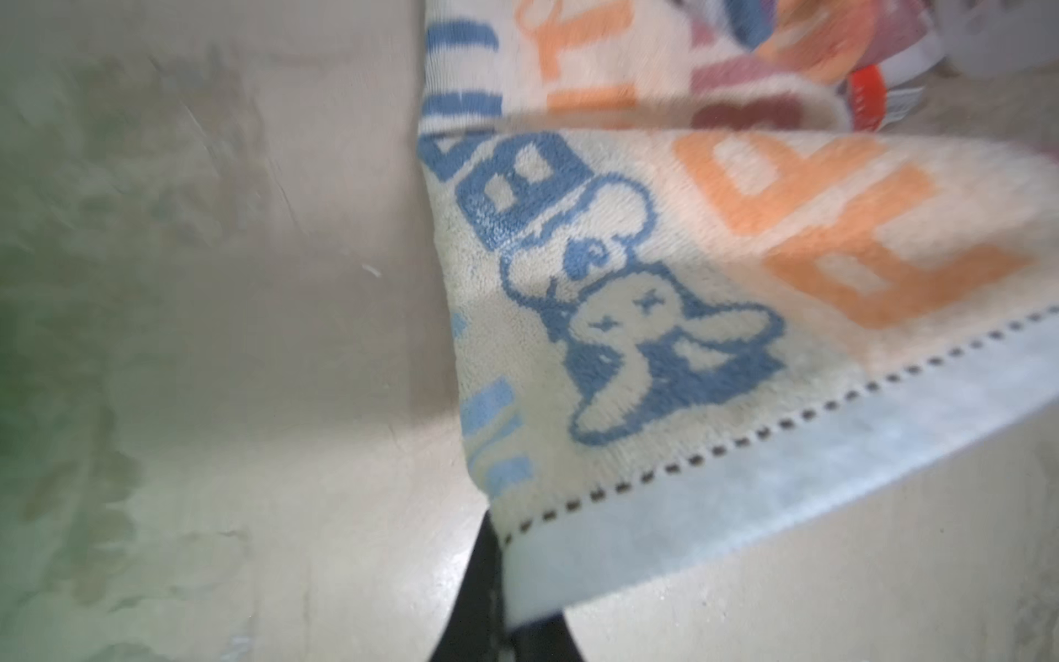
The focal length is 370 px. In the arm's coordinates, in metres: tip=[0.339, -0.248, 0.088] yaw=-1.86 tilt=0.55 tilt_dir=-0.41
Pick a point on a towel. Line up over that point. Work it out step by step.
Towel: at (700, 254)
Going straight down, the gripper lands at: (494, 457)
Gap right in the picture: about 0.061 m
Gap up in the picture: about 0.071 m
Picture right, in the arm's axes = (cos(yaw), sin(yaw)) = (cos(-1.86), sin(-1.86)) = (-0.285, -0.958)
Picture up, in the arm's axes = (-sin(yaw), cos(yaw)) = (0.958, -0.285)
Move = gap right * picture right + gap up * picture up = 0.061 * (-0.285, -0.958) + 0.071 * (0.958, -0.285) = (0.051, -0.079) m
New position = tip + move = (0.339, -0.248) + (0.051, -0.079) = (0.390, -0.327) m
Length of the move = sqrt(0.051^2 + (-0.079)^2) = 0.094 m
Lined up to begin with (within 0.02 m)? 0.094 >= 0.02, so no
